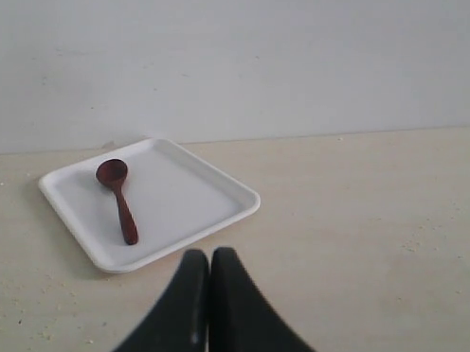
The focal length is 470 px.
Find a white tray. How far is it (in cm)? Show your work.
Position in the image: (181, 200)
Edge pixels: (71, 231), (211, 165)
Size in pixels = √((211 - 71)² + (231 - 165)²) = 155 px
True size ≈ 19.5 cm
Depth = focal length × true size / size in pixels = 470 × 19.5 / 155 = 59.1 cm
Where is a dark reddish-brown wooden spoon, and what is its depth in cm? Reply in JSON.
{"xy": [112, 172], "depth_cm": 60.7}
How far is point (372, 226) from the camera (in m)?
0.48
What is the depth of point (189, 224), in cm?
50.7
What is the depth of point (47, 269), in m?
0.46
